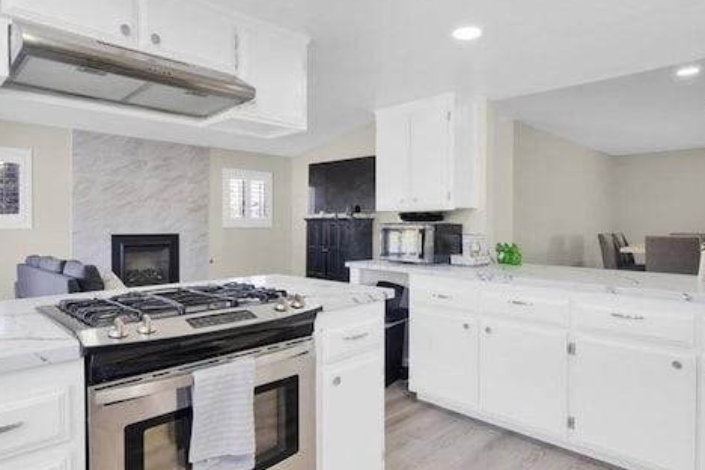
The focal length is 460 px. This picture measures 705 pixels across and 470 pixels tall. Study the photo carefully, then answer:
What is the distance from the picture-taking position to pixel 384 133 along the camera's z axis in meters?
4.00

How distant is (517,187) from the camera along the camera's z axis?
5.60 metres

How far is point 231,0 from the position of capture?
2.08 metres

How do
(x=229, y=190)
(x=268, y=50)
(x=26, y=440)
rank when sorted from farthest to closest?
(x=229, y=190)
(x=268, y=50)
(x=26, y=440)

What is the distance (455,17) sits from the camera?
90.0 inches

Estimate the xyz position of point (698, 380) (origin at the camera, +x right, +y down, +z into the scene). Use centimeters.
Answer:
(154, 64, 207)

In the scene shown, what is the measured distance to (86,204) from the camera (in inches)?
200

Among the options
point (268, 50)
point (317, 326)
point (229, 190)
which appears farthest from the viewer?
point (229, 190)

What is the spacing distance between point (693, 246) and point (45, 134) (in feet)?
21.9

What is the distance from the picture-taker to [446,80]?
323 centimetres

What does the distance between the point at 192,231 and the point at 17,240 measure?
182 cm

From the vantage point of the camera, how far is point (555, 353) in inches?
98.8

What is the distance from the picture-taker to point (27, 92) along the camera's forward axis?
183 cm

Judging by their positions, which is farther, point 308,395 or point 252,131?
point 252,131

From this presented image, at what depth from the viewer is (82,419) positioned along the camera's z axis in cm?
129

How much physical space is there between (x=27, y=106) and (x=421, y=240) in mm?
3894

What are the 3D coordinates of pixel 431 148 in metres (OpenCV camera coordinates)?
(0.62, -0.68, 3.64)

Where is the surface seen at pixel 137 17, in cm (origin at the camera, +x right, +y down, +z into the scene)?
(-88, -89, 189)

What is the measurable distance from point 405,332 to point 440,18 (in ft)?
7.81

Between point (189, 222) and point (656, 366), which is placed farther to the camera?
point (189, 222)

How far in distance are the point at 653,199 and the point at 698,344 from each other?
288 inches

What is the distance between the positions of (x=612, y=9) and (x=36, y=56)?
7.80 ft

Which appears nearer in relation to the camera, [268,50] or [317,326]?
[317,326]
